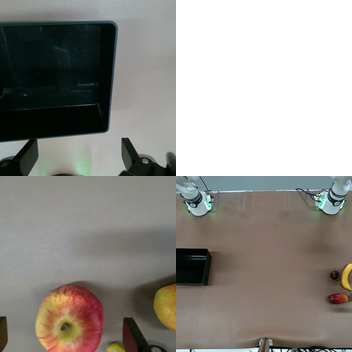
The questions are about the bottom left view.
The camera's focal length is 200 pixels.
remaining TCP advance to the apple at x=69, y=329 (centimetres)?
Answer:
Roughly 2.3cm.
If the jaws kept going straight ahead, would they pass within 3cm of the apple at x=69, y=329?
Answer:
yep
